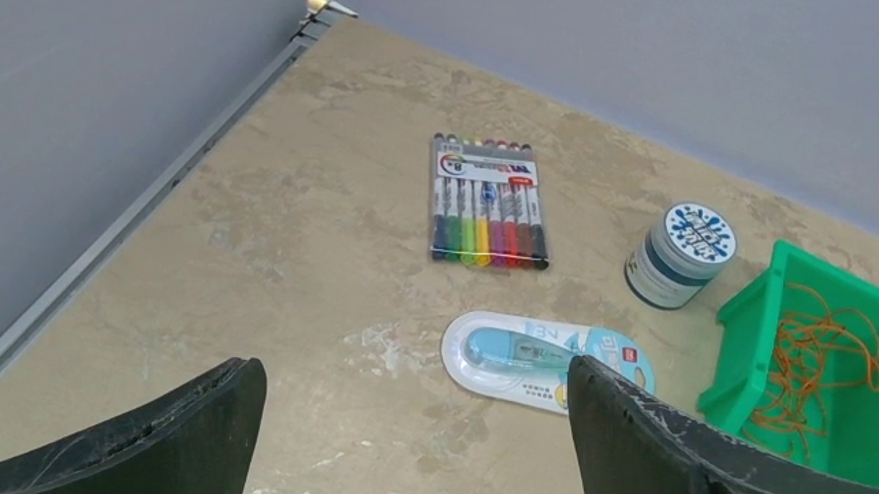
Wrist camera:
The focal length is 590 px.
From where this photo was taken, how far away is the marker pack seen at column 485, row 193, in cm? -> 52.3
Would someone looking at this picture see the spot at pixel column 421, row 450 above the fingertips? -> no
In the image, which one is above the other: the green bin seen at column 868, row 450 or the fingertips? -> the fingertips
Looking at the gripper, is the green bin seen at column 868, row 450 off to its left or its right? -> right
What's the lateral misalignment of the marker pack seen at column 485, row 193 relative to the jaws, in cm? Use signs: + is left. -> -4.5
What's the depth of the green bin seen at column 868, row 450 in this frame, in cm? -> 41.3
